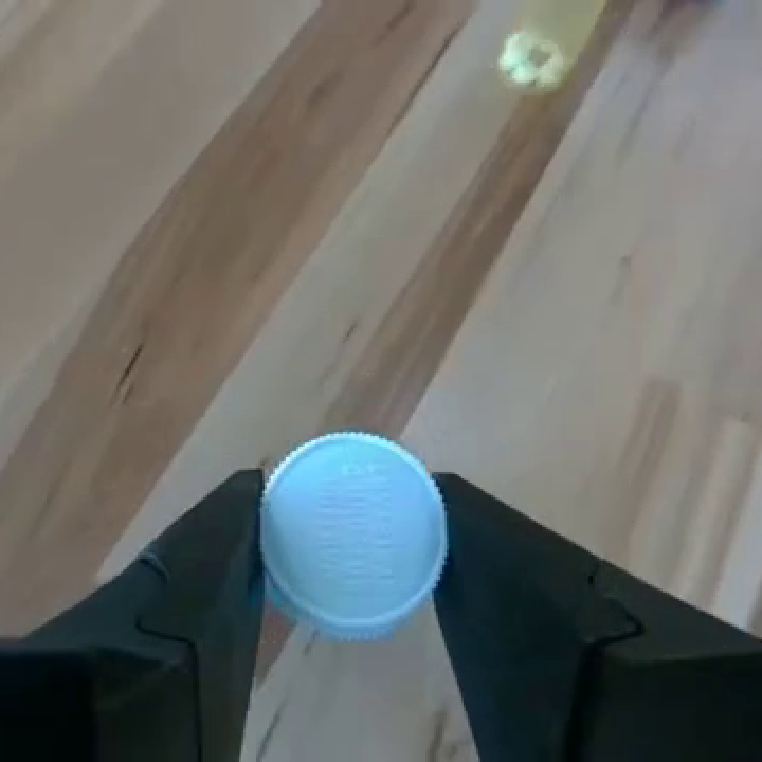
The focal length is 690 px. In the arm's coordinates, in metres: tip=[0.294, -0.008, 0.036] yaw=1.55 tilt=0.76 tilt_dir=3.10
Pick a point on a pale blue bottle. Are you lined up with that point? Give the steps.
Pale blue bottle: at (352, 536)
Going straight down, the gripper lands at: (357, 506)
Offset right in the image ≈ -0.003 m
Offset up in the image ≈ -0.007 m
Image right, in the arm's axes = (cos(yaw), sin(yaw)) = (cos(1.55), sin(1.55)) = (0.021, 1.000)
Image up, in the arm's axes = (-sin(yaw), cos(yaw)) = (-1.000, 0.021)
Move = offset right × image right + offset up × image up = -0.003 × (0.021, 1.000) + (-0.007) × (-1.000, 0.021) = (0.007, -0.003) m
New position = tip + move = (0.294, -0.008) + (0.007, -0.003) = (0.301, -0.011) m
Length of the move = √(0.007² + (-0.003)²) = 0.008 m
Lined up (within 0.02 m)? 0.008 < 0.02, so yes
